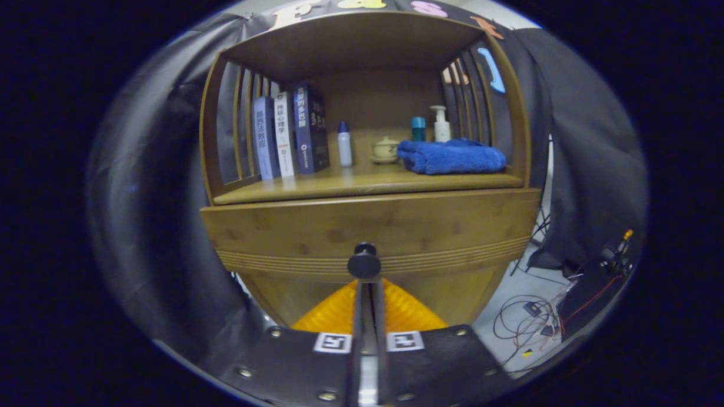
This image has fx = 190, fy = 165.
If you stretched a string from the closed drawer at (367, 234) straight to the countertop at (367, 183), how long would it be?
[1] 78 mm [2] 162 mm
1
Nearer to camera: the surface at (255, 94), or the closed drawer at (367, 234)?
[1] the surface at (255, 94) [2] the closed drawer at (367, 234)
2
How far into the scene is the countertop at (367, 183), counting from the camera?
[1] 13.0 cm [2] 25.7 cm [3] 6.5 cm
2
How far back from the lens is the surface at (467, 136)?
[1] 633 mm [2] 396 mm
2
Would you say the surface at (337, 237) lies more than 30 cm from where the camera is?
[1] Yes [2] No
2
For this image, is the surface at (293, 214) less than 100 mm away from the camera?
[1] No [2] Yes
1
